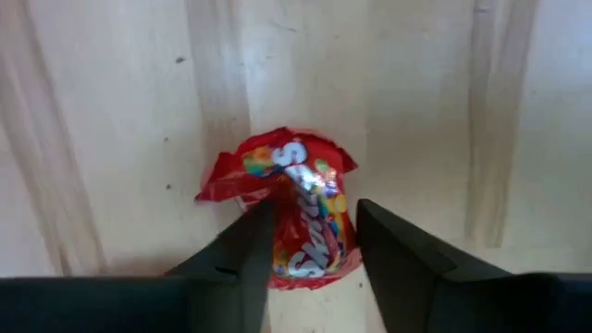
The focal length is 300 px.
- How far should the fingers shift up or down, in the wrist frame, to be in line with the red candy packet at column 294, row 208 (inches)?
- Up by 0.3 inches
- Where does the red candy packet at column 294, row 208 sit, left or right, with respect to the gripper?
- Left
